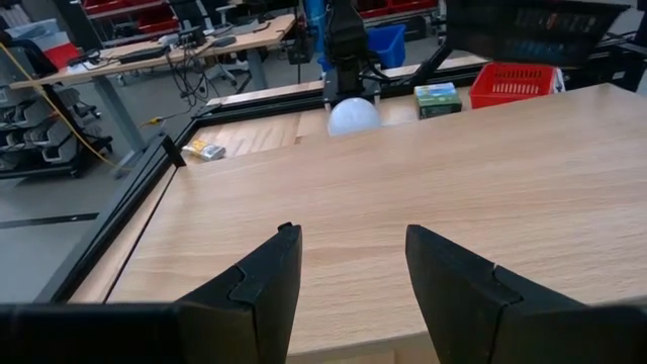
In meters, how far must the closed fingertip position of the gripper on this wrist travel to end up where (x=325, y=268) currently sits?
0.075

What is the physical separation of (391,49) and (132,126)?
209.0cm

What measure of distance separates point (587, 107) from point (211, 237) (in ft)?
1.014

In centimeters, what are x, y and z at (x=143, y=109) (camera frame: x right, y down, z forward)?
(-189.9, -77.9, 336.9)

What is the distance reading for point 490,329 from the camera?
0.200 ft

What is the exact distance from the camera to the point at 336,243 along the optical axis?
0.192 m

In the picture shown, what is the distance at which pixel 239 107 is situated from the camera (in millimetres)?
779

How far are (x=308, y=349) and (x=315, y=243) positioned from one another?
62 millimetres

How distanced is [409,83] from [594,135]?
1.608ft

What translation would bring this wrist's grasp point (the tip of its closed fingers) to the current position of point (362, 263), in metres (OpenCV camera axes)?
(0.009, 0.023, 0.067)

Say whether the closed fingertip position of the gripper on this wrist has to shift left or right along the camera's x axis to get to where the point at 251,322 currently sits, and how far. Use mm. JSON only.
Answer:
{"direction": "left", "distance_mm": 23}

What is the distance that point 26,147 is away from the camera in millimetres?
2348

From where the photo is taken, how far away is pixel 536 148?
22.9 centimetres

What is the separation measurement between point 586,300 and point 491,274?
10.4 cm

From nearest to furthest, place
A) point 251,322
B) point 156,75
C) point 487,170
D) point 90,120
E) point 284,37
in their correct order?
point 251,322 < point 487,170 < point 284,37 < point 90,120 < point 156,75

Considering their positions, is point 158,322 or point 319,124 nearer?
point 158,322

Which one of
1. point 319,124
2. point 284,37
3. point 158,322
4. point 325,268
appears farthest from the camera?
point 284,37

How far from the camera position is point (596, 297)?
0.136m

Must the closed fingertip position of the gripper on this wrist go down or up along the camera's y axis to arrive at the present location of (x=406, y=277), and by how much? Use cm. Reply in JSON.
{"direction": "down", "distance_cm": 2.7}

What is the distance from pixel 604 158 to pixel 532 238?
93 millimetres

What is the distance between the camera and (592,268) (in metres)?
0.146

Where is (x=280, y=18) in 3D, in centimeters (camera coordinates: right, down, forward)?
(-30.6, -111.2, 217.9)

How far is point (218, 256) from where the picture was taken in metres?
0.205

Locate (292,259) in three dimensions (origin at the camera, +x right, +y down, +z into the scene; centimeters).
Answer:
(-0.9, 2.0, 8.9)

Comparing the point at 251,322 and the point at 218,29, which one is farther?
the point at 218,29

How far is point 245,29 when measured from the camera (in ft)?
6.732

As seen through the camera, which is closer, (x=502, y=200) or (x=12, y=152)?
(x=502, y=200)
